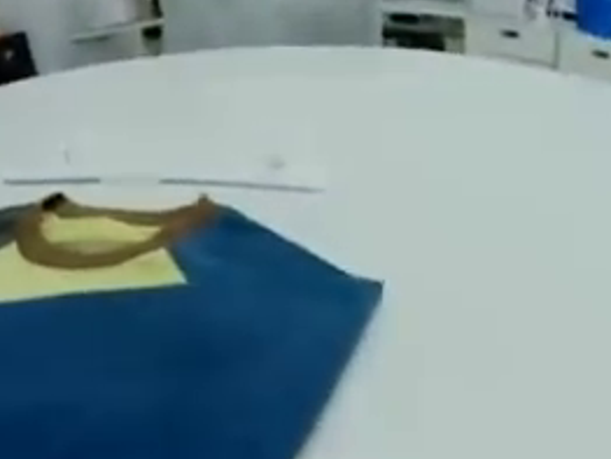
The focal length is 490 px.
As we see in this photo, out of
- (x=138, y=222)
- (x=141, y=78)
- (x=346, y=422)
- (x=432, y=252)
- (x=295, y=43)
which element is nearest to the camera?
(x=346, y=422)

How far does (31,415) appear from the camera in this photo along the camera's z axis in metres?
0.149

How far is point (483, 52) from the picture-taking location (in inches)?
76.51

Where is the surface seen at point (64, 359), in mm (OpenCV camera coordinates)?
(-96, 51, 176)

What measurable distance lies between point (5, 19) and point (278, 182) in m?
2.856

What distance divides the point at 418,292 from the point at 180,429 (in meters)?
0.121

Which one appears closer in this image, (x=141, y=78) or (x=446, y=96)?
(x=446, y=96)

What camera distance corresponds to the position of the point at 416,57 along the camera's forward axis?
29.55 inches

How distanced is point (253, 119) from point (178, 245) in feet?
0.775

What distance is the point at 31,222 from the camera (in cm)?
29.5

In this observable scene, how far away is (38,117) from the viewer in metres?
0.615

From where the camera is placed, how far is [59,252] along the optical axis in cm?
25.6

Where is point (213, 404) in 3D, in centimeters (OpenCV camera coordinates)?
(-3.0, 5.8, 15.6)

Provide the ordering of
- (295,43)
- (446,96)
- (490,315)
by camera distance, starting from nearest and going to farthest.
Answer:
(490,315) < (446,96) < (295,43)

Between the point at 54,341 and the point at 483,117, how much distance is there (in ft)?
1.407

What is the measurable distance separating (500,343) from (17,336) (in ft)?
0.684

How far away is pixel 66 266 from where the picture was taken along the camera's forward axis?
0.241m

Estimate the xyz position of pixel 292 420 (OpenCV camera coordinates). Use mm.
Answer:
(-3, 61, 151)

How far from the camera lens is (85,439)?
0.141 meters

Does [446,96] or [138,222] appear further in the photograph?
[446,96]

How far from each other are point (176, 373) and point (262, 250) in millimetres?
89

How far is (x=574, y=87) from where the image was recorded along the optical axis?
0.642 metres

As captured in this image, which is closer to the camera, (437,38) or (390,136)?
(390,136)
